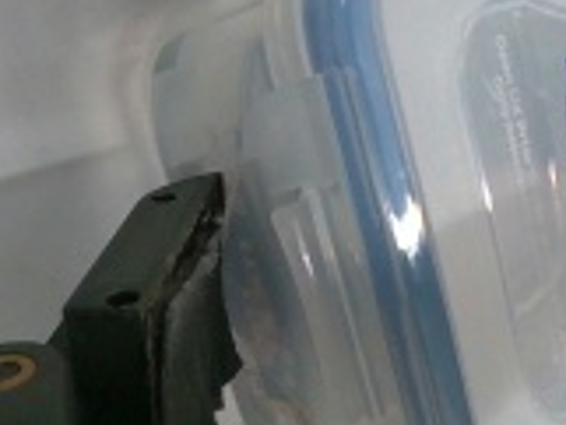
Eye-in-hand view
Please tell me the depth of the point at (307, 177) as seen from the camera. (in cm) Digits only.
7.8

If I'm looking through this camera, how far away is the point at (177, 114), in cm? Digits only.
11.7

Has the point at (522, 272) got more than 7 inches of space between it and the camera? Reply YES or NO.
NO

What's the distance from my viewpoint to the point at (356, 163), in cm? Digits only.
7.4

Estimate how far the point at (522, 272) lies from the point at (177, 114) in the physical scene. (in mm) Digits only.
57

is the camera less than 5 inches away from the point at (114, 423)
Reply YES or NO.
YES

